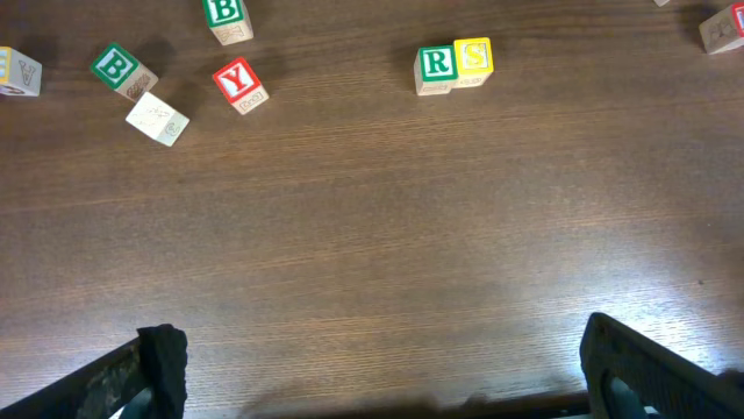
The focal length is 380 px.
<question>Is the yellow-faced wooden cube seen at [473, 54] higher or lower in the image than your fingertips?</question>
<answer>Higher.</answer>
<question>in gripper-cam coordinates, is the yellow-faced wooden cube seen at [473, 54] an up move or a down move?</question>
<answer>Up.</answer>
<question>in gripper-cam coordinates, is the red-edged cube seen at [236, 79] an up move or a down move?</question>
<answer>Up.</answer>
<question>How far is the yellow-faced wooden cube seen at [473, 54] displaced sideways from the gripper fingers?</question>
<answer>0.084 m to the right.</answer>
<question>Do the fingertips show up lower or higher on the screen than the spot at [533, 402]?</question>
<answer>Higher.</answer>
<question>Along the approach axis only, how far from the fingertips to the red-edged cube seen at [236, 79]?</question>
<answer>0.252 m.</answer>
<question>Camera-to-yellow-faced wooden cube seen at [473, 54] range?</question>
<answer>0.313 m.</answer>
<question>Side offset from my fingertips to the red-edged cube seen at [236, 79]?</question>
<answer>0.112 m to the left.</answer>
